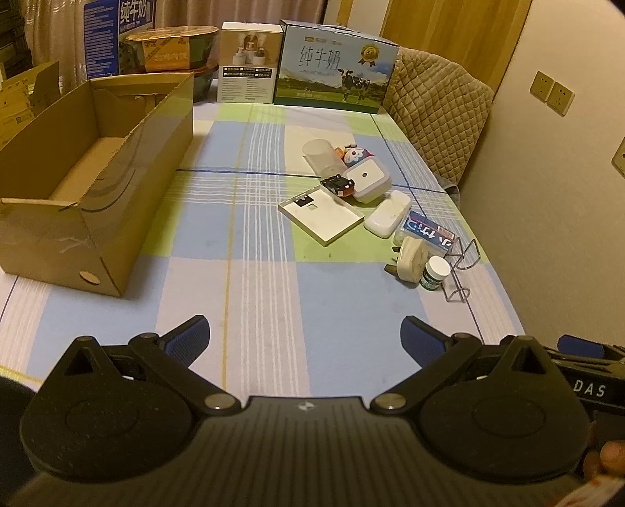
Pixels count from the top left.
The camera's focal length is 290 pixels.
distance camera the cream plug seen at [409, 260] 315 mm
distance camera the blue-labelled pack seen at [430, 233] 367 mm
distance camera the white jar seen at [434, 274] 323 mm
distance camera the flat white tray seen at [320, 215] 398 mm
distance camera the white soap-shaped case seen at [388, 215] 402 mm
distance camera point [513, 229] 793 mm
